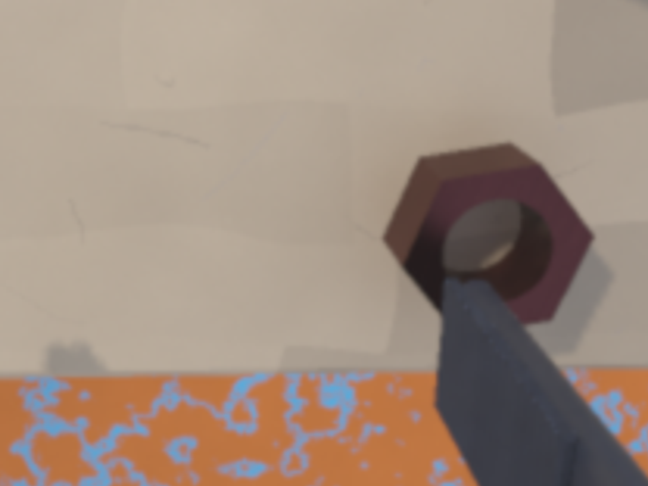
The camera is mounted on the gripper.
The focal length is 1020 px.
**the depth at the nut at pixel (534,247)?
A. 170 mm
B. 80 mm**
A. 170 mm

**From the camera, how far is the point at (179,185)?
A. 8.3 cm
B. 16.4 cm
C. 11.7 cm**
B. 16.4 cm

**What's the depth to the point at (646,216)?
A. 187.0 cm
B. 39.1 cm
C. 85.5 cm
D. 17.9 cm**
D. 17.9 cm

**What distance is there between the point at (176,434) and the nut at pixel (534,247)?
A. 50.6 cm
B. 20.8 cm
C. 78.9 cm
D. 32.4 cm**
C. 78.9 cm

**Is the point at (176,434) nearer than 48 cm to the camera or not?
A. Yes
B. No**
B. No

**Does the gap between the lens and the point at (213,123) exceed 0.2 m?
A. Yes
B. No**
B. No

